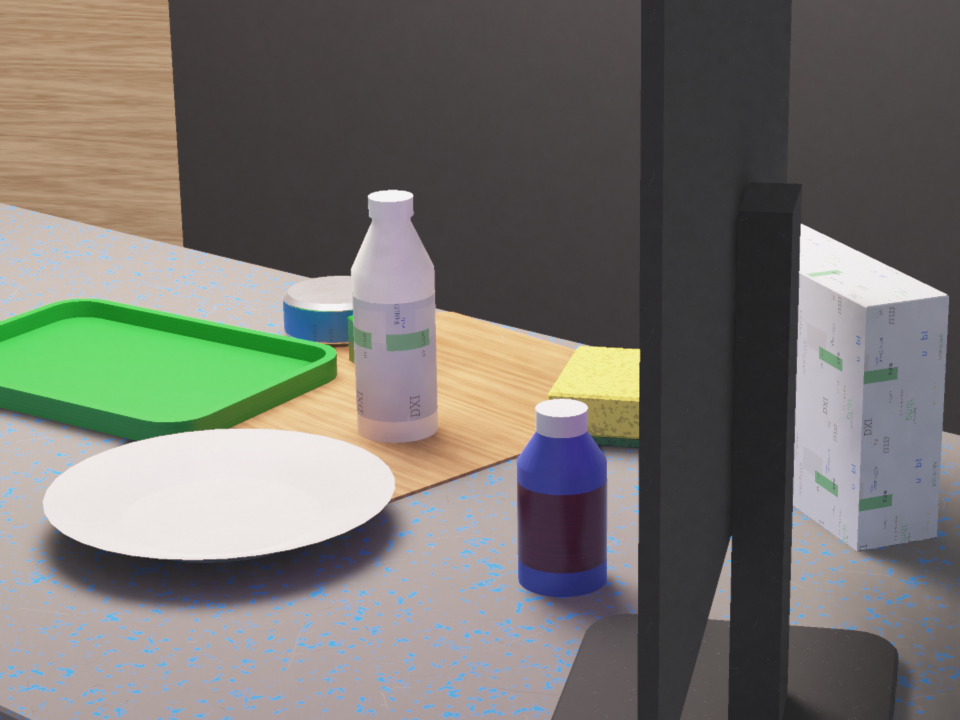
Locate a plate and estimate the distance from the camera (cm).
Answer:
(219, 494), 144.4 cm

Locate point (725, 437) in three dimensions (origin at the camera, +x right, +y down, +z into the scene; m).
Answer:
(0.114, 0.036, 1.042)

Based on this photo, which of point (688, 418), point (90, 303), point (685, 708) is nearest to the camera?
point (688, 418)

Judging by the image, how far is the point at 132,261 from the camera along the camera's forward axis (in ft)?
6.538

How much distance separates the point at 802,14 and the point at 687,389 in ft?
3.639

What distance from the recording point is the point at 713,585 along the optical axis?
3.355 ft

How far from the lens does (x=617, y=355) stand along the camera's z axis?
1597 mm

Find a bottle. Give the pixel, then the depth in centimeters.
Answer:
(562, 504), 128.2 centimeters

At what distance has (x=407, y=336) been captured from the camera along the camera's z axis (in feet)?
4.976

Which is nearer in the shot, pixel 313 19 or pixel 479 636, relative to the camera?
pixel 479 636

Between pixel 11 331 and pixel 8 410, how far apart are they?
0.157 meters

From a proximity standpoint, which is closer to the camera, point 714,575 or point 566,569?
point 714,575

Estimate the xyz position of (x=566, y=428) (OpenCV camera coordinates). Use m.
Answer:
(0.049, 0.039, 1.280)

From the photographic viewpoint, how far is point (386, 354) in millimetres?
1519

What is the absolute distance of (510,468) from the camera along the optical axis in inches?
58.94

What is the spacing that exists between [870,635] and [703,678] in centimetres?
10.7

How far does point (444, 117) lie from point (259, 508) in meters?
0.887

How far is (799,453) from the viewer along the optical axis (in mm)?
1407

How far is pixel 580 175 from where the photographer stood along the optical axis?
2138 mm
